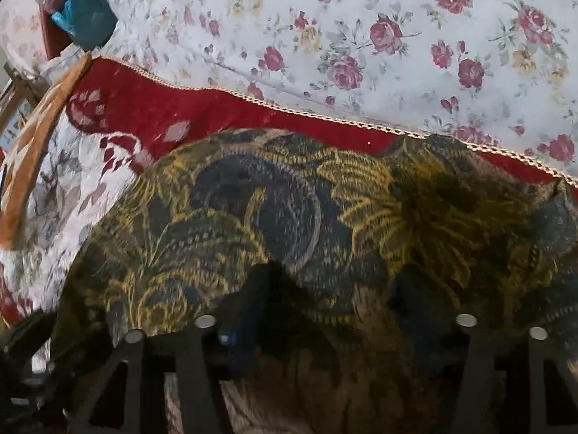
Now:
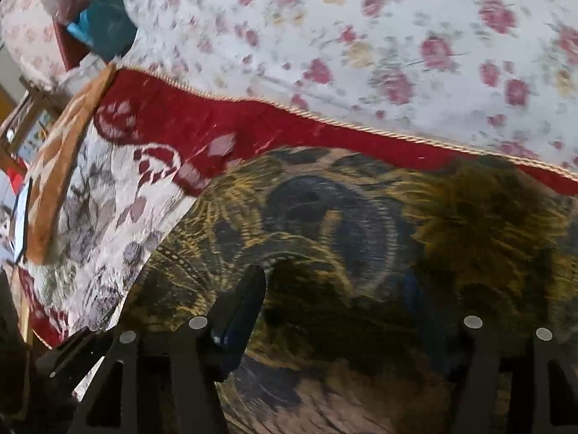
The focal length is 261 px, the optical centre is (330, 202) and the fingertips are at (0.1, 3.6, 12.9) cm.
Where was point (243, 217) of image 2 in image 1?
[174, 193]
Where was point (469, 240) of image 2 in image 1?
[405, 224]
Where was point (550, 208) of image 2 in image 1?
[508, 194]
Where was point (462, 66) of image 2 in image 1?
[412, 47]
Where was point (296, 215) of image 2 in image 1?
[223, 193]
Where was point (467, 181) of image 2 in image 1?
[406, 161]
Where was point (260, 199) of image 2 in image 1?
[192, 176]
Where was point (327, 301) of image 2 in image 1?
[249, 282]
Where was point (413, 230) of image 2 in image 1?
[341, 212]
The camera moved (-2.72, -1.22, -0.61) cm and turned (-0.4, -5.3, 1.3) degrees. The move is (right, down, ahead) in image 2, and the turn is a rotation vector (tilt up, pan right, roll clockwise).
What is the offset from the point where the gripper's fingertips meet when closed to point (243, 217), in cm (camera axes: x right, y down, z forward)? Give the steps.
In image 1: (174, 193)
Lens distortion: too large to triangulate
Depth by eye: about 14.7 cm
Right of the camera: about -5.1 cm
Down from the camera: about 0.9 cm
From the fingertips = (right, down, depth) - fingertips = (-5.1, 0.9, 14.7) - (0.1, 3.6, 12.9) = (-5.2, -2.7, 1.8) cm
Between the fingers? no
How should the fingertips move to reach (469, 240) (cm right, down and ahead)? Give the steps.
In image 1: (405, 224)
Lens distortion: too large to triangulate
Depth by eye: about 12.2 cm
Right of the camera: about 7.3 cm
Down from the camera: about 2.0 cm
From the fingertips = (right, down, depth) - fingertips = (7.3, 2.0, 12.2) - (0.1, 3.6, 12.9) = (7.2, -1.6, -0.7) cm
Between the fingers? no
